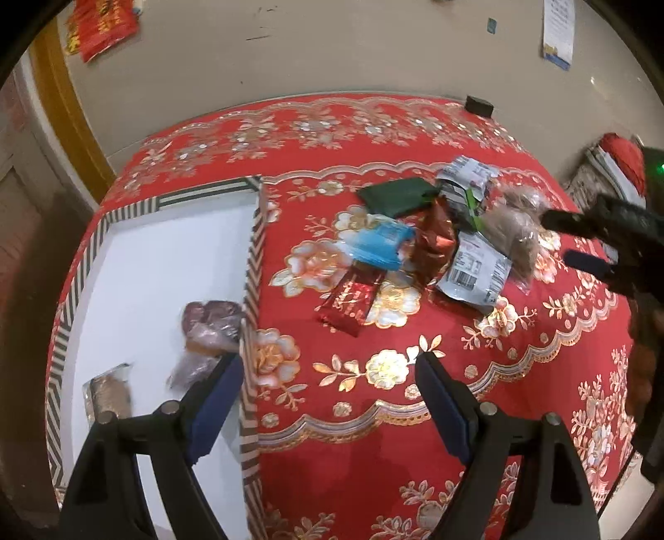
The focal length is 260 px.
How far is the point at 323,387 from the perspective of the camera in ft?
0.546

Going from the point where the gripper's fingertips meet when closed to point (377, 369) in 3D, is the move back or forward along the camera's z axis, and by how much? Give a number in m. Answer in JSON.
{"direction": "forward", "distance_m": 0.042}

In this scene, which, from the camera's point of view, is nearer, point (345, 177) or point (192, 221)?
point (192, 221)

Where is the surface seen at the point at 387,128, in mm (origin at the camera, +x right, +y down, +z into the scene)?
(95, -252, 344)

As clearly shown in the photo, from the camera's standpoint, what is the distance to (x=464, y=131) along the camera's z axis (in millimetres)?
365

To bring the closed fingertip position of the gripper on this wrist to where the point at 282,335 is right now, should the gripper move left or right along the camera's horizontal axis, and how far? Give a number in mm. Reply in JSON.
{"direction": "left", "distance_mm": 34}

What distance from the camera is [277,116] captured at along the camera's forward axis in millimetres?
379

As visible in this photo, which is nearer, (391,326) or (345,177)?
(391,326)

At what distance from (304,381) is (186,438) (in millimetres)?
117

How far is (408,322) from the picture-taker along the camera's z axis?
0.190 m

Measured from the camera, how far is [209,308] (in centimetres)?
16.0

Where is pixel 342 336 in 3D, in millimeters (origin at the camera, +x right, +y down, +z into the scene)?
(10, 37, 185)

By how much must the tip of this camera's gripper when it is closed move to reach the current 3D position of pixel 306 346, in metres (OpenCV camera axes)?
(-0.016, 0.009, 0.051)

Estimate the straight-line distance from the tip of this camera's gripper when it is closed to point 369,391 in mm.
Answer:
58

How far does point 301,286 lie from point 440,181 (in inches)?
8.54

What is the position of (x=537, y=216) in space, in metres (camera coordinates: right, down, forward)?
(0.216, -0.072, 0.190)

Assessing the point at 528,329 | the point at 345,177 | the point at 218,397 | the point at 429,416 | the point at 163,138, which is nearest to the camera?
the point at 218,397

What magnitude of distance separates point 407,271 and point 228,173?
9.86 inches

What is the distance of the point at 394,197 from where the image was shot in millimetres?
248

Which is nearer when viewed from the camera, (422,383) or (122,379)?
(422,383)

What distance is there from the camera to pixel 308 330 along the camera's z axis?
0.614ft

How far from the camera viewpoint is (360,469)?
0.137 m

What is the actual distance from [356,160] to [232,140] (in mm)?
206

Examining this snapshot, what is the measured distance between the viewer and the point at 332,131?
0.339 metres

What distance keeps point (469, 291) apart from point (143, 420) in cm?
21.5

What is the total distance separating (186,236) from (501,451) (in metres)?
0.287

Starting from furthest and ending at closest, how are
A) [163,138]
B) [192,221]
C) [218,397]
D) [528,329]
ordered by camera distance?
[163,138]
[192,221]
[528,329]
[218,397]
